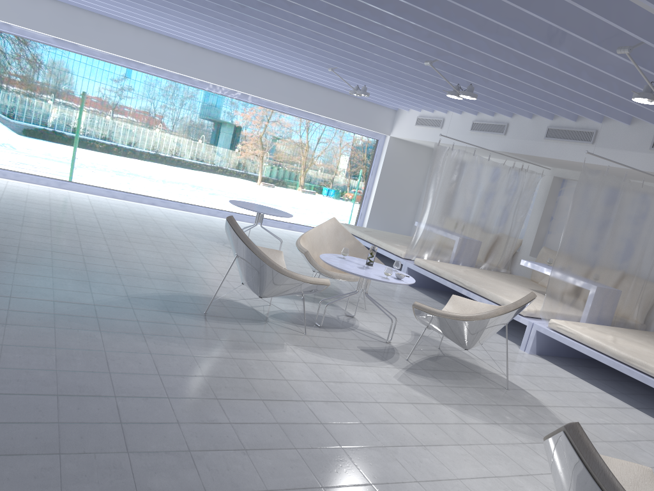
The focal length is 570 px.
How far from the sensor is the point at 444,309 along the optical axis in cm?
477

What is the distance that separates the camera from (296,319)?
466 cm

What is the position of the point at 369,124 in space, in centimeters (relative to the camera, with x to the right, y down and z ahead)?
(74, -209, 982)

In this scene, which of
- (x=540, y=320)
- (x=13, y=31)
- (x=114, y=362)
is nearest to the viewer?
(x=114, y=362)

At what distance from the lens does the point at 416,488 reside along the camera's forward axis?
2.54m

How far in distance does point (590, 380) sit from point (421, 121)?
5346 mm

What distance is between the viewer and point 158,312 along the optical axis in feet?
13.0

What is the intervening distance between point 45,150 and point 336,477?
8.70m

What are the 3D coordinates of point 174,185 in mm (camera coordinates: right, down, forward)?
(-2802, -1106, 10377)

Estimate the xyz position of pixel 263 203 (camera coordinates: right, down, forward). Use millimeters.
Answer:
(-1260, -829, 11227)

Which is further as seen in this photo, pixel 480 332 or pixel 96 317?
pixel 480 332

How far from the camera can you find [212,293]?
478 cm

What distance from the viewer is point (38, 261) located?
444cm

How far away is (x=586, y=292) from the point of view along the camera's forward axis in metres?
5.71

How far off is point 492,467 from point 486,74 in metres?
3.85

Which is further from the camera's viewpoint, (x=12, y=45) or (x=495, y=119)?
(x=12, y=45)

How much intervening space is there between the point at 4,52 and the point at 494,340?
8.34m

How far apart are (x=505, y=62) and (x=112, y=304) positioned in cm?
390

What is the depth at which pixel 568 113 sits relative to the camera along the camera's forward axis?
21.4 feet

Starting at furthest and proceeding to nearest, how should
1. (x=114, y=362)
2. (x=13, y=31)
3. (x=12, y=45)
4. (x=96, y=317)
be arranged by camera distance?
(x=12, y=45), (x=13, y=31), (x=96, y=317), (x=114, y=362)

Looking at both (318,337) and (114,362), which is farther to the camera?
(318,337)

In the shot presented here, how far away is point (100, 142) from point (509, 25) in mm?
7803

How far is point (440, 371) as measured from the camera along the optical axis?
4251 mm
